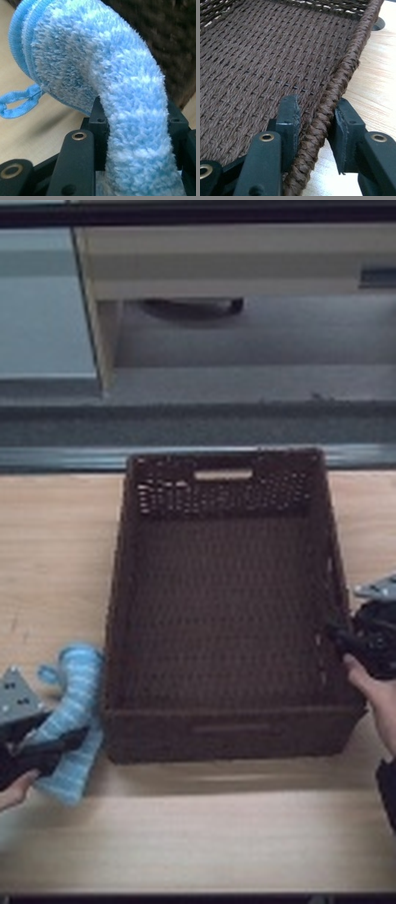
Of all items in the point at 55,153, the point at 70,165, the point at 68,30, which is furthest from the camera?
the point at 55,153

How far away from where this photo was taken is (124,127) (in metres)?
0.068

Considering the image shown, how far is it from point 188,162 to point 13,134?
0.160m

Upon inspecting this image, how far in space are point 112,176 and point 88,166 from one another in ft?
0.053

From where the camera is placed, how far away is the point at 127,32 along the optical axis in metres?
0.075

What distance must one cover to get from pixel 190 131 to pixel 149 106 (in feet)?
0.072

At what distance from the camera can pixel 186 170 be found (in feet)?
0.231

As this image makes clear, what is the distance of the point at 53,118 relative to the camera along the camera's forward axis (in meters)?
0.181

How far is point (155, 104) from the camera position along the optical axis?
0.069m

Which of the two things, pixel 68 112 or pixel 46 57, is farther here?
pixel 68 112

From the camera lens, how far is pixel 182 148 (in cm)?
7.3

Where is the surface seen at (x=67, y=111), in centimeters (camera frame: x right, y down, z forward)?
(-3.1, 1.4, 18.4)

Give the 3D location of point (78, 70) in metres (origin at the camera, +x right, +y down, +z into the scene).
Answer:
(-0.010, -0.014, 0.094)

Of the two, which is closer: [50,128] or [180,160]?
[180,160]

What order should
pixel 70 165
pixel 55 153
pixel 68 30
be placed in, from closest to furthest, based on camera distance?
pixel 70 165
pixel 68 30
pixel 55 153

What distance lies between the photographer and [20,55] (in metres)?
0.101

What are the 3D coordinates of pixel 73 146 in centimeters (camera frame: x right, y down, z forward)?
(-0.9, 1.8, 6.6)

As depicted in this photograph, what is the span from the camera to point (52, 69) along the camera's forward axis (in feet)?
0.320

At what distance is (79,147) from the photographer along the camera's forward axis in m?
0.066

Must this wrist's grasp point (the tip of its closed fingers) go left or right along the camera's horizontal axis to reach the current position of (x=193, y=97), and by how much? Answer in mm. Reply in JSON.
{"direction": "right", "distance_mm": 83}

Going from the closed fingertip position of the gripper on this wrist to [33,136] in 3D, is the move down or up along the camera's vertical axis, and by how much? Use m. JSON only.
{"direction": "down", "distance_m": 0.029}

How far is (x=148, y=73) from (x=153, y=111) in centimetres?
1.6

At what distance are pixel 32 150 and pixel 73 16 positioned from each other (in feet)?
0.431

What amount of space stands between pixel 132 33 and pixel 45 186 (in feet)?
0.230

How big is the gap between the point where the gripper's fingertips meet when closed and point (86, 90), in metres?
0.029

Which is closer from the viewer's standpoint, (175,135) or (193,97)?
(175,135)

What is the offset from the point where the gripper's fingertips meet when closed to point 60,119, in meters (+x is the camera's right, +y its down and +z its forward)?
(-0.057, 0.014, 0.068)
